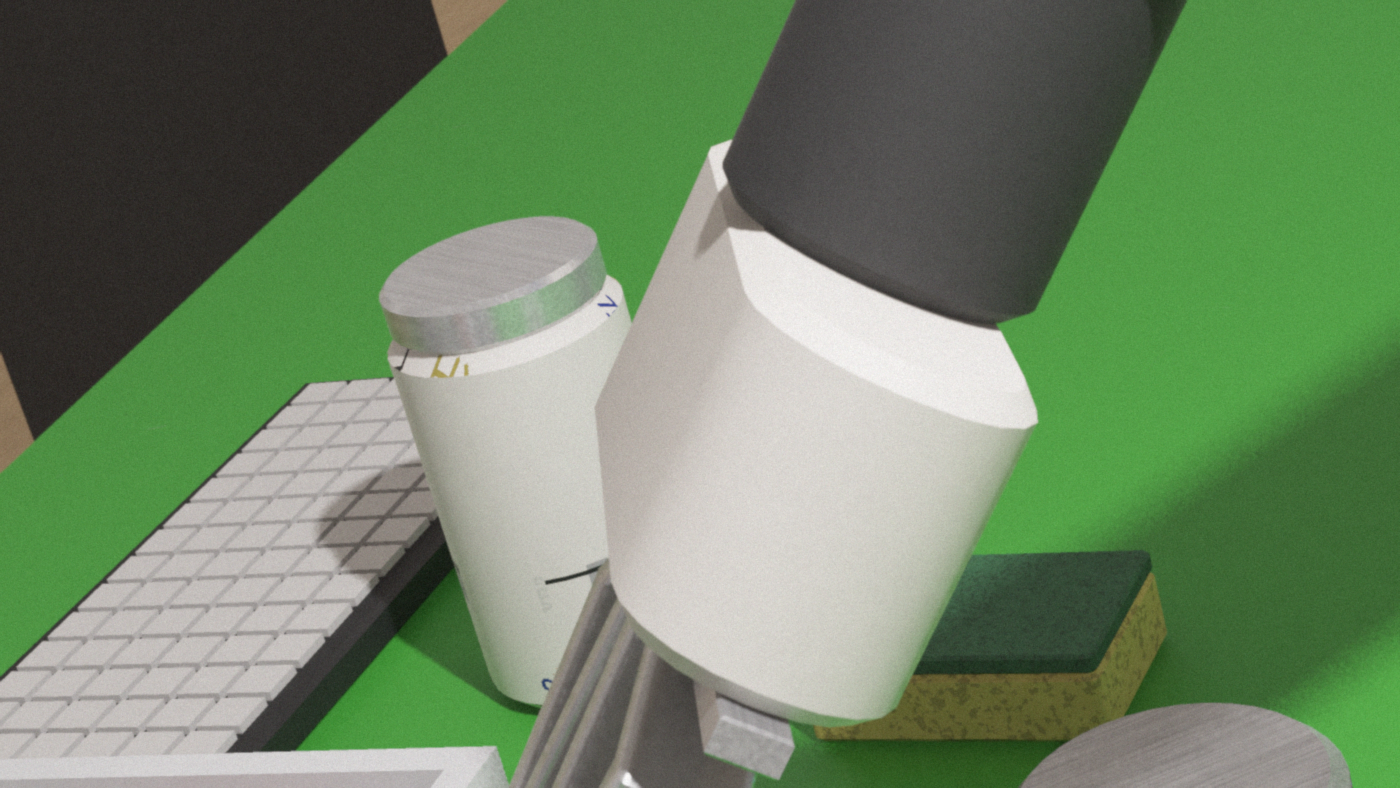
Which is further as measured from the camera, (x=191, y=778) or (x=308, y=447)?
(x=308, y=447)

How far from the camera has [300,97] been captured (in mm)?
2725

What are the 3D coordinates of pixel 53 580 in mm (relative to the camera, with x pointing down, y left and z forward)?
(68, 234, 1130)

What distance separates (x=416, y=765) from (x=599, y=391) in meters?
0.162

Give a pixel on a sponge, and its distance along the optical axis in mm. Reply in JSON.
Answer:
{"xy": [1029, 651], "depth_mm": 843}

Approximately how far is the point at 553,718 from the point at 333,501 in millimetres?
602

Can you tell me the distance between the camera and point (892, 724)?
869 millimetres

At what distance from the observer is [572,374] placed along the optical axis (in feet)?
2.928

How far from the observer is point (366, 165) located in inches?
58.54

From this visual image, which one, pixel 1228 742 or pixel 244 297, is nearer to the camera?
pixel 1228 742

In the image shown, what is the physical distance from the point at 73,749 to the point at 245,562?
11.3 cm

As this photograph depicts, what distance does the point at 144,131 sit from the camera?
249.5 centimetres

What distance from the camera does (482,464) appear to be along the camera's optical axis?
0.900 m

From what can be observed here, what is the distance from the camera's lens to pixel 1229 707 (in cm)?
77.8

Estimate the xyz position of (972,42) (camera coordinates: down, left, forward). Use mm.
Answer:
(-46, -36, 411)

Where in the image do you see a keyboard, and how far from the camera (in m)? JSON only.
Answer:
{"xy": [244, 595], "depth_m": 1.034}

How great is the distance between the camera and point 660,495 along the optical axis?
0.412 m

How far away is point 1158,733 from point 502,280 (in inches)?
9.36

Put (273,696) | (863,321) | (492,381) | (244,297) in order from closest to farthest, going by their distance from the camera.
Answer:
(863,321) → (492,381) → (273,696) → (244,297)
